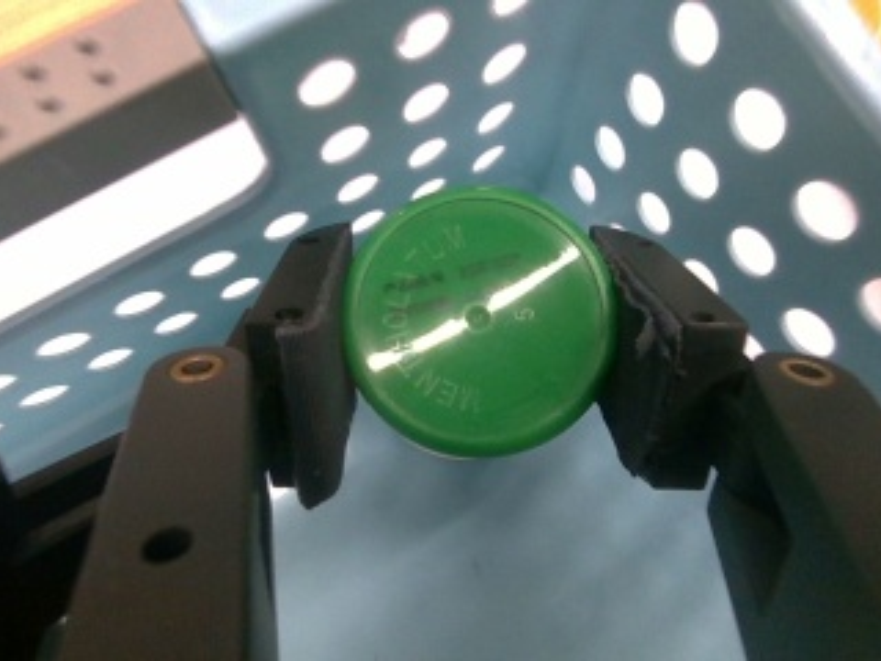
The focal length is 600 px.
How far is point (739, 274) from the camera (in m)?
0.098
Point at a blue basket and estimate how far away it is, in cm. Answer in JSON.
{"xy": [719, 125], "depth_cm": 8.6}
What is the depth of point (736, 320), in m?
0.076
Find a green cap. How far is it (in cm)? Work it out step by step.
Position in the image: (480, 301)
Edge pixels: (345, 322), (612, 322)
Size in pixels = 612 - 345 = 267 px
Real size ≈ 3.6 cm
Distance from the camera = focal length · real size / size in pixels = 600 · 3.6 / 267 = 8.1 cm
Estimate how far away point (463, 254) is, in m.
0.082
